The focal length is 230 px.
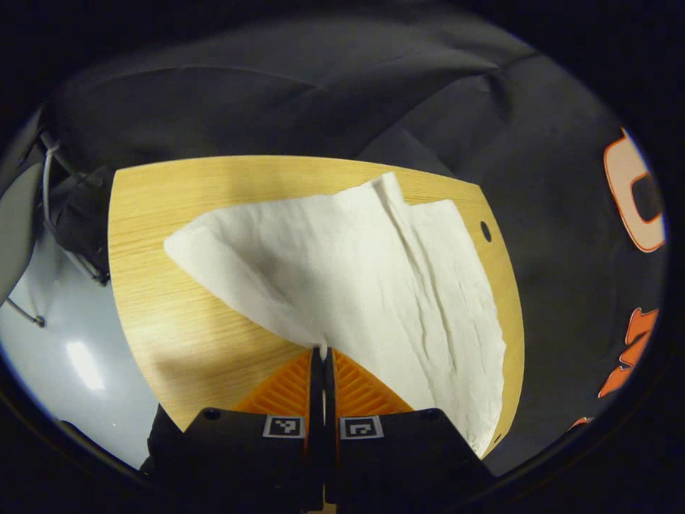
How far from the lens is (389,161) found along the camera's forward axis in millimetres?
670

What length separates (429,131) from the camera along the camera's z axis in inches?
20.73

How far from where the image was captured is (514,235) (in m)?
0.497

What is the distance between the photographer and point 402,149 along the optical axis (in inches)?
24.12

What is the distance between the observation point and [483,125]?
41.6 cm

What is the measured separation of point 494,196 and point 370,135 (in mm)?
418

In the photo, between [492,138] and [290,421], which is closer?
[290,421]

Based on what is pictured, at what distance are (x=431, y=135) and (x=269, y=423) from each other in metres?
0.721

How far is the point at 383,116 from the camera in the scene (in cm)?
52.3

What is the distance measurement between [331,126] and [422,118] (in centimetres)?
26.3

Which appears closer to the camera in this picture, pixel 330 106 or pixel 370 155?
pixel 330 106

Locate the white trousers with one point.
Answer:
[359, 278]

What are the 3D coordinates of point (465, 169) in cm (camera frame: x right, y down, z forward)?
(35.8, -28.3, 54.3)

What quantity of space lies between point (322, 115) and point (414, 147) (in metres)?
0.285

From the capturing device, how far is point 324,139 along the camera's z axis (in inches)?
23.32

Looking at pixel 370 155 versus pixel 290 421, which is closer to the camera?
pixel 290 421

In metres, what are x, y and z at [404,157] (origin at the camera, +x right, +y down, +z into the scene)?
(0.197, -0.350, 0.631)

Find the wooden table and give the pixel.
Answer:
[180,328]

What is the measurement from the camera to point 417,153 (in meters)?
0.599
